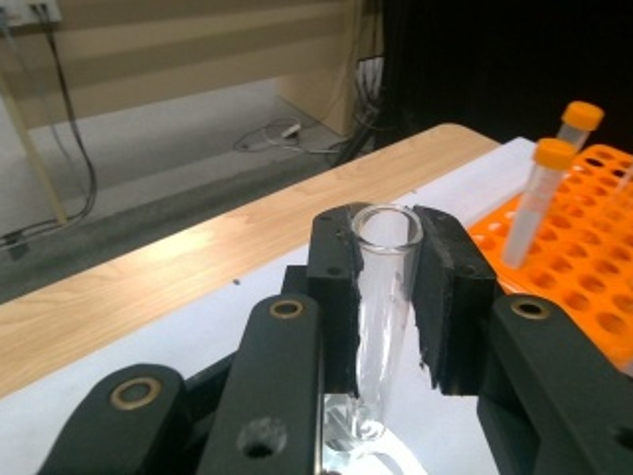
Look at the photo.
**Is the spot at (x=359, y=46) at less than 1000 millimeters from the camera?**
no

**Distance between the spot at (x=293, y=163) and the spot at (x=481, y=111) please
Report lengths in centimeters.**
roughly 77.9 centimeters

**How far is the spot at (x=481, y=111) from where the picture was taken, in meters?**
roughly 1.259 meters

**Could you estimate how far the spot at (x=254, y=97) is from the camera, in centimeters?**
roughly 226.3 centimeters

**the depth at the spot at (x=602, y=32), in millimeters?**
roughly 902 millimeters

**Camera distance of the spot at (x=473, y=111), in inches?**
roughly 50.5 inches

